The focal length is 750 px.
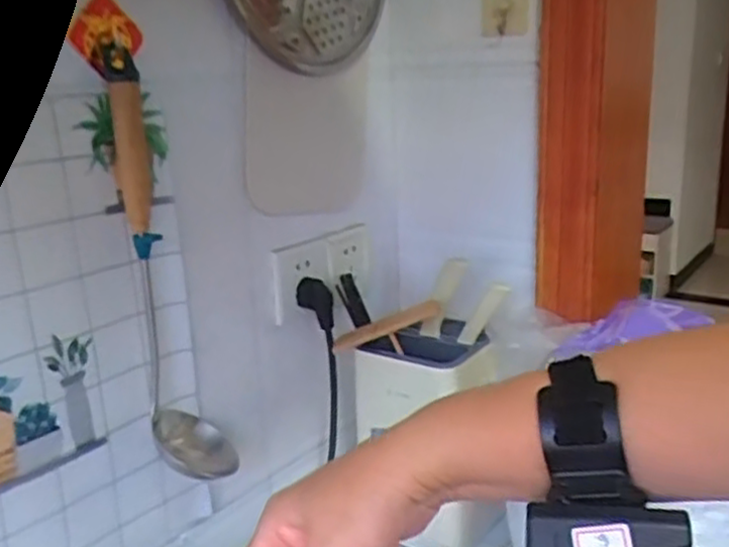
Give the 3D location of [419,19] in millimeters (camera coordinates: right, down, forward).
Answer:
(66, -304, 893)

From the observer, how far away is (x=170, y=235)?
67.7 centimetres

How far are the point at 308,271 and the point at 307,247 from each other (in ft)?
0.091

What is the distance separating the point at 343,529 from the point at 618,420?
13.6 centimetres

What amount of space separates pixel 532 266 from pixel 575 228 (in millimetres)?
69

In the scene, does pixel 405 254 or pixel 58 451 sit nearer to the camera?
pixel 58 451

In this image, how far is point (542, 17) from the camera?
0.787 metres

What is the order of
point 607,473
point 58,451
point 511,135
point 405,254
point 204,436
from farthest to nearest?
point 405,254
point 511,135
point 204,436
point 58,451
point 607,473

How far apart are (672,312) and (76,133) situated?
53.5 cm

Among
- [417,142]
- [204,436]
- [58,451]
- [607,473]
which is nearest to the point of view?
[607,473]

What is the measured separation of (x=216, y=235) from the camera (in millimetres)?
780

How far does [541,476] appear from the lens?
0.352m

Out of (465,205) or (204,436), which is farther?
(465,205)

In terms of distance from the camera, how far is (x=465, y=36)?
2.806 feet

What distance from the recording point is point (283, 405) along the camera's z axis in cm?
87.2

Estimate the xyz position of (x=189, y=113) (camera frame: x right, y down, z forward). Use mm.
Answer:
(-172, -157, 733)

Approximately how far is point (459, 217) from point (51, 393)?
1.632ft

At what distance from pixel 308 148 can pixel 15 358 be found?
380mm

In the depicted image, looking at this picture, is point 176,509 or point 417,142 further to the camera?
point 417,142

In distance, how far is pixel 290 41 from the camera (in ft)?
2.554

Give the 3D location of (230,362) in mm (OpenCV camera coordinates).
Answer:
(-151, 101, 844)

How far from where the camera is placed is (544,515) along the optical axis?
334 mm

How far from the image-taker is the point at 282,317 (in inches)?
32.27
